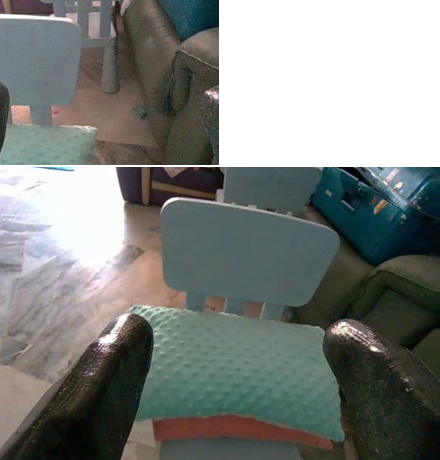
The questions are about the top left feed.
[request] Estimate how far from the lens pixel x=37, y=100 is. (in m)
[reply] 0.645 m
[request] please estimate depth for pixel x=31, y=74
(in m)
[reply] 0.618 m
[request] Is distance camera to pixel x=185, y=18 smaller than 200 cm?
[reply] Yes
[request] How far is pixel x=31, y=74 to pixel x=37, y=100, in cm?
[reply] 6.3 cm
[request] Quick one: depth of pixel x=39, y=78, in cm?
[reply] 62.2 cm
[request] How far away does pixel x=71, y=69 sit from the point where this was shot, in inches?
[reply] 24.3 in
